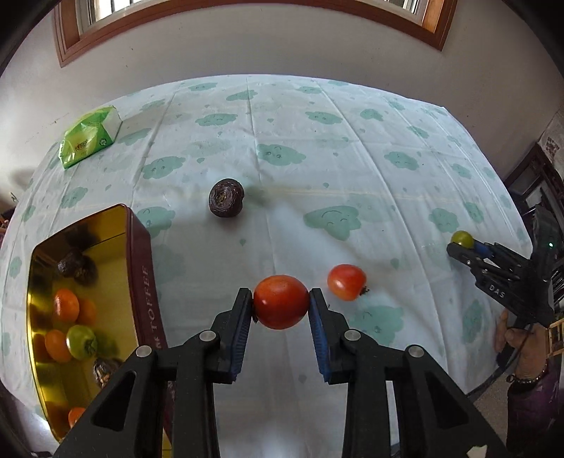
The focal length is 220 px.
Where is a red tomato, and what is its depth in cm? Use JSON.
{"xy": [281, 299], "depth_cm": 10.8}
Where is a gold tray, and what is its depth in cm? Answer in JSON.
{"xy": [110, 236], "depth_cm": 19.5}
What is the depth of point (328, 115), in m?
0.348
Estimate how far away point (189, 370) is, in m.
0.056
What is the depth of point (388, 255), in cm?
21.8
